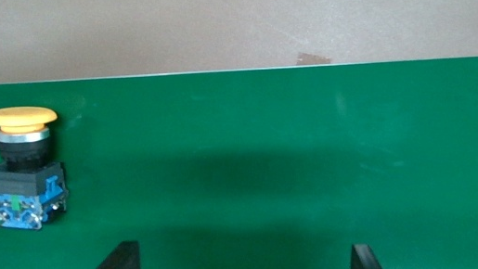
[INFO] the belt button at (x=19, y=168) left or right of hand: Left.
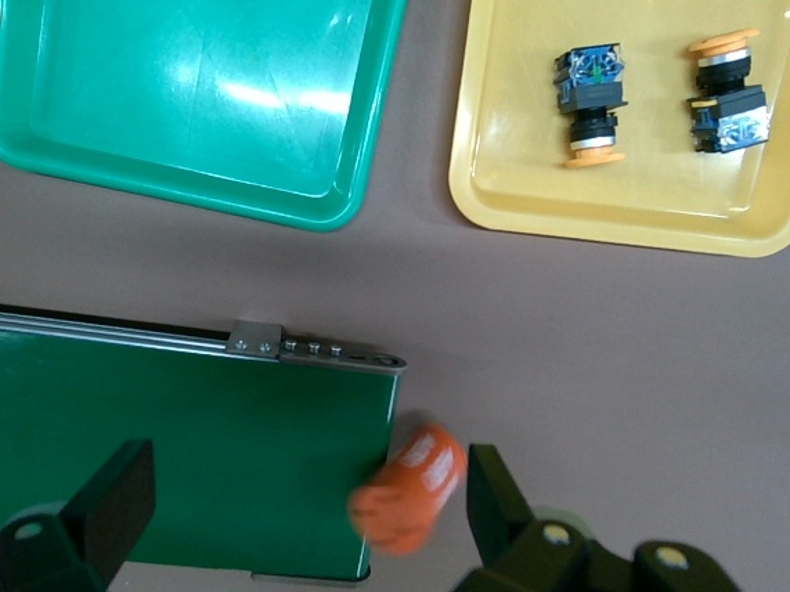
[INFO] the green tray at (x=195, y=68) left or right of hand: Left.
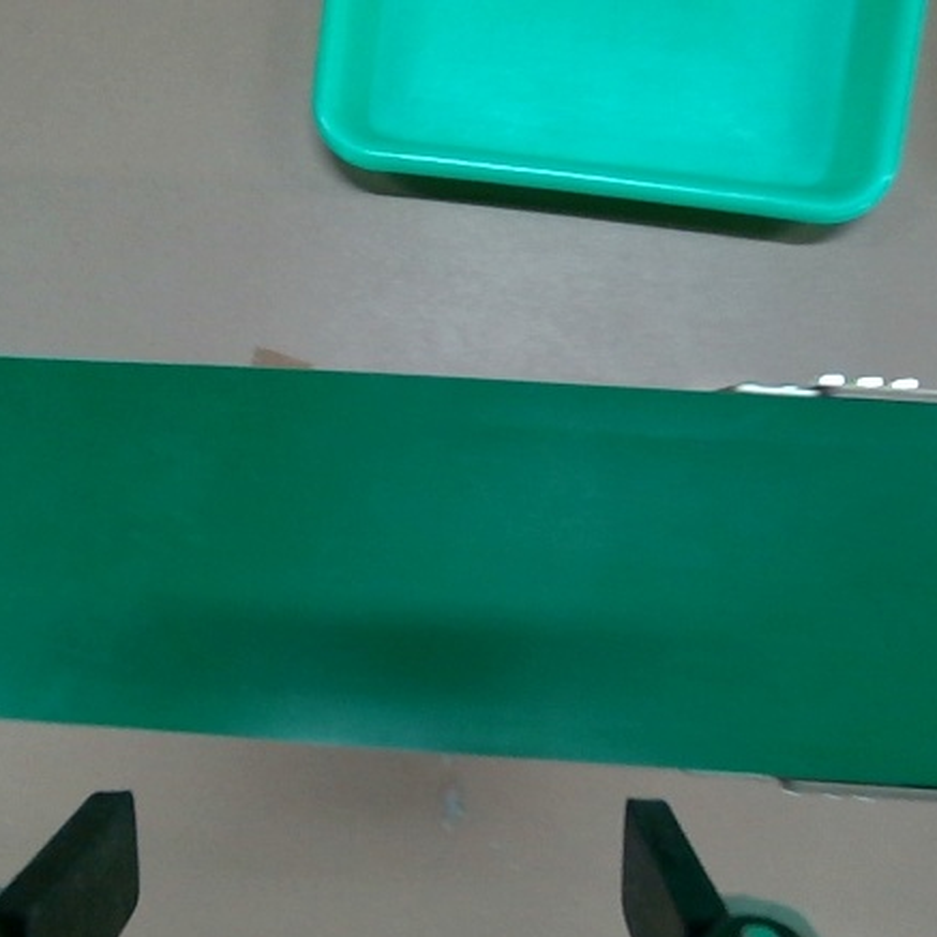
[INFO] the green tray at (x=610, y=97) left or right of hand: Right.
